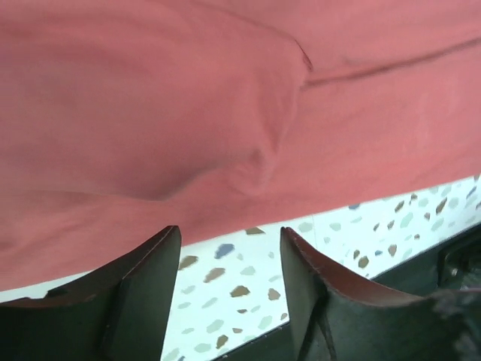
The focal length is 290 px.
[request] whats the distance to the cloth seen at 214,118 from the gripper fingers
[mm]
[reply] 83 mm
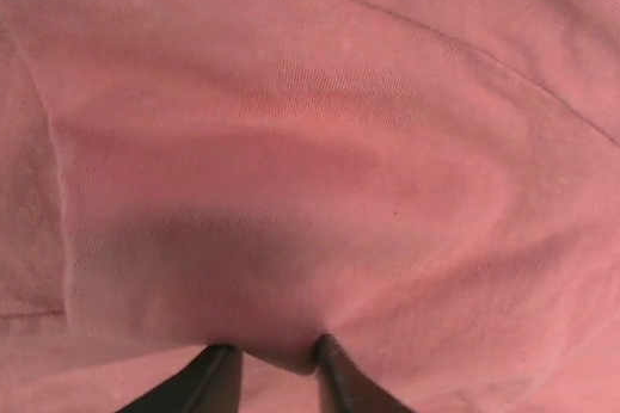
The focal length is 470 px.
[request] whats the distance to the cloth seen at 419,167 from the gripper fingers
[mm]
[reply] 68 mm
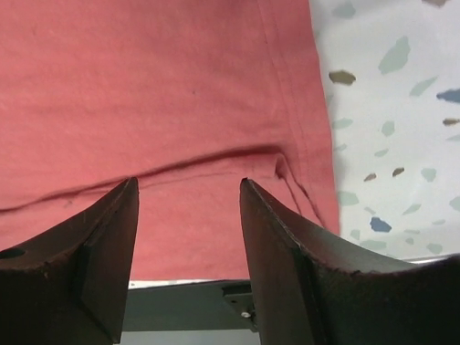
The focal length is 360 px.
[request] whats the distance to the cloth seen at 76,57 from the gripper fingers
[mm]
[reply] 111 mm
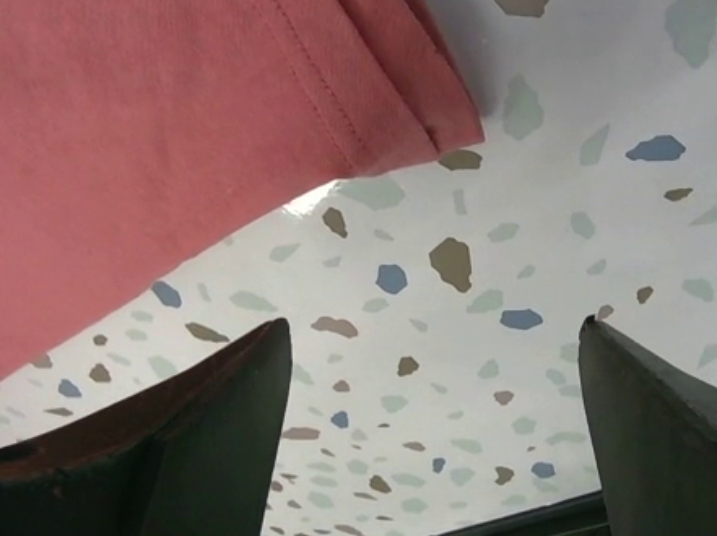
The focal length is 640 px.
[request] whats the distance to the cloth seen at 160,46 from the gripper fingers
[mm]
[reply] 109 mm
